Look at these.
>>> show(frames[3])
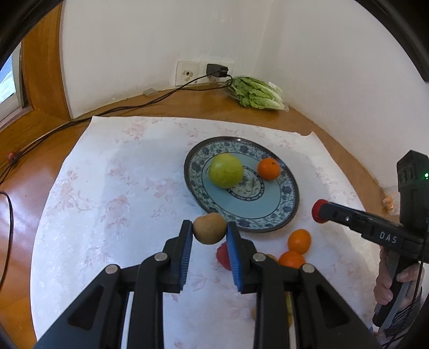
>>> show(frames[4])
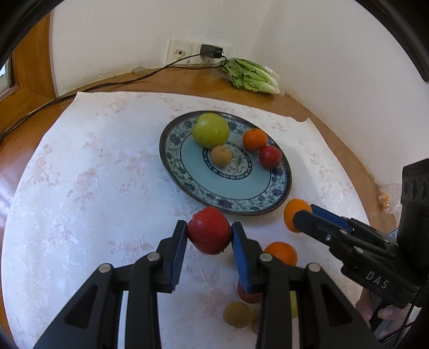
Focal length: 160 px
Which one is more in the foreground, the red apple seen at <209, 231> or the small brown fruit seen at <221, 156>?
red apple
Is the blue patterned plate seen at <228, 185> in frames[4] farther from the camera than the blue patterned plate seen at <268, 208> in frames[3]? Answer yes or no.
no
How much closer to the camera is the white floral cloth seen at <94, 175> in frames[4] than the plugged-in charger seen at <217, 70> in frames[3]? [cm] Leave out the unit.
29.5
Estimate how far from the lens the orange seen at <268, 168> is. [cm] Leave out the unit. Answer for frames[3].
23.0
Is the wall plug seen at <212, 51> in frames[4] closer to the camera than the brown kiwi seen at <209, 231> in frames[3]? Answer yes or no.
no
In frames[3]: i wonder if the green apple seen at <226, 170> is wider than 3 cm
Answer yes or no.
yes
